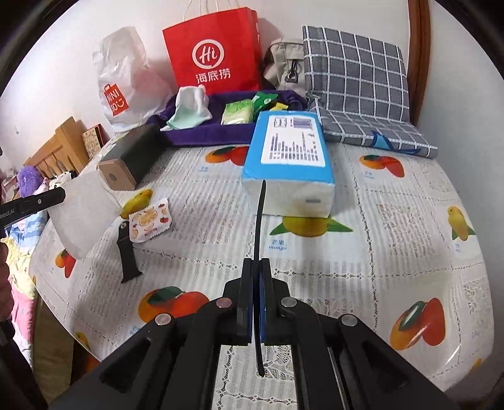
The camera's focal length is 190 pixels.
Checking: how far is the fruit-print tablecloth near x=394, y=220 from my camera right now in cm? Roughly is fine.
19 centimetres
Tell me the distance between the camera and the purple towel. I need it in cm. Roughly is fine.
31 centimetres
The blue tissue pack width in cm? Roughly is fine.
9 centimetres
what depth is the blue tissue pack at
I need it in cm. Roughly is fine.
18 centimetres
